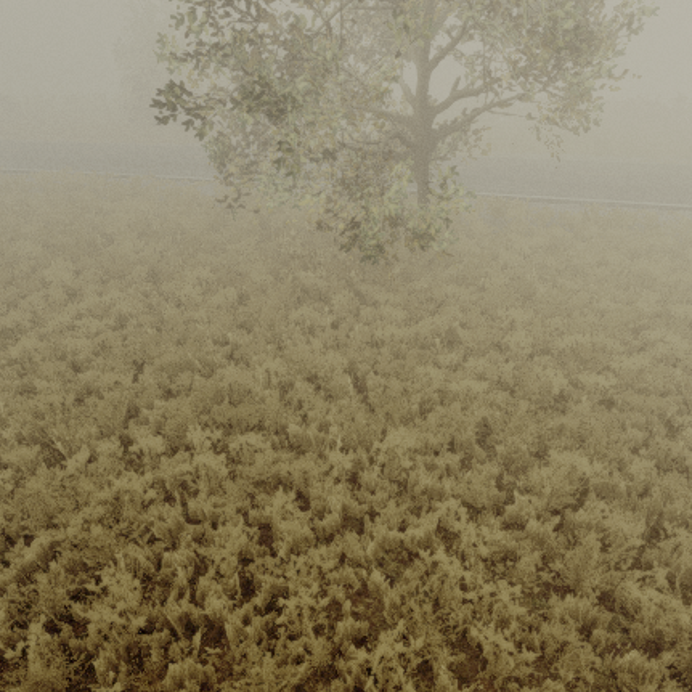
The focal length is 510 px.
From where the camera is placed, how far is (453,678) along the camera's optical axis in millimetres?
4596

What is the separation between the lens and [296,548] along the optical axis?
5797 millimetres

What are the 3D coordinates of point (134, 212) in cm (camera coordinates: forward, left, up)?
(1700, 693, 431)

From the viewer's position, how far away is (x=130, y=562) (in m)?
5.46

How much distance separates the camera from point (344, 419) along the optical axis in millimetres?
7549

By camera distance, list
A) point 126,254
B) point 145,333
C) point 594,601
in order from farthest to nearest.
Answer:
1. point 126,254
2. point 145,333
3. point 594,601

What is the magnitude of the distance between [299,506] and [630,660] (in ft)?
12.4

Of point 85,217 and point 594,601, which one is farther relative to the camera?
point 85,217

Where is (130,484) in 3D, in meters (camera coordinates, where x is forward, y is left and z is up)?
(6.02, 2.56, -1.65)

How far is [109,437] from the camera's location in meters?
7.63

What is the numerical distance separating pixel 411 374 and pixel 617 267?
6.73 m

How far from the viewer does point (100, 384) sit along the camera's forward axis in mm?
8395

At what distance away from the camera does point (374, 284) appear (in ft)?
38.5

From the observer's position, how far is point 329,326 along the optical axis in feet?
34.1

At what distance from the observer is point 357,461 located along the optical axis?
6890mm

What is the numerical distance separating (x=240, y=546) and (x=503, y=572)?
296cm

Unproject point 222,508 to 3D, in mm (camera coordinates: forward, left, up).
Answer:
(6018, 1474, -1944)

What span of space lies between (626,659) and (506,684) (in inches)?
43.2

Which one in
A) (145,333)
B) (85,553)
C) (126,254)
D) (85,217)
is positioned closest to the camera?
(85,553)

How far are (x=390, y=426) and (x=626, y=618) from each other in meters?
3.57

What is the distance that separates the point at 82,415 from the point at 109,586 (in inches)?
146

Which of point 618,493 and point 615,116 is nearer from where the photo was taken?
point 618,493

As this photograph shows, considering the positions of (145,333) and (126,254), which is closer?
(145,333)
